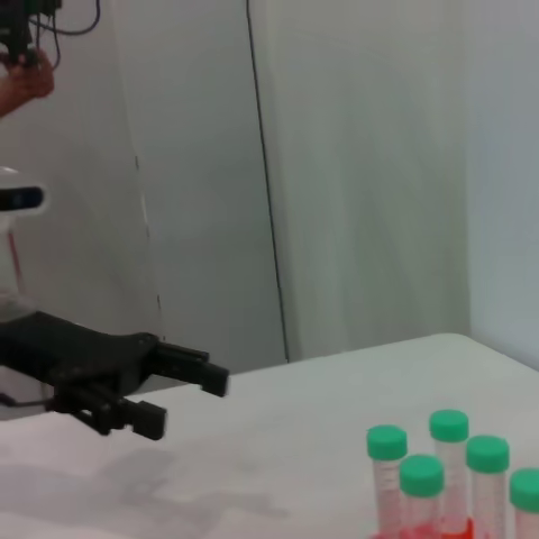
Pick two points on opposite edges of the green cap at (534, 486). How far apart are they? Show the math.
True span ≈ 1.9 cm
Opposite edges: (534, 468), (534, 512)
Span in pixels = 512 − 468 = 44 px
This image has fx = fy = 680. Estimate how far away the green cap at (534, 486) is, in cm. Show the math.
Depth = focal length × true span / span in pixels = 680 × 1.9 / 44 = 29.4 cm
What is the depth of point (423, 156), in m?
1.076
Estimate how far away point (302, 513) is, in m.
0.526
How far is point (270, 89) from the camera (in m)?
1.690
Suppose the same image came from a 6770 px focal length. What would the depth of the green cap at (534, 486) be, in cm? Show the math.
Depth = focal length × true span / span in pixels = 6770 × 1.9 / 44 = 292.3 cm
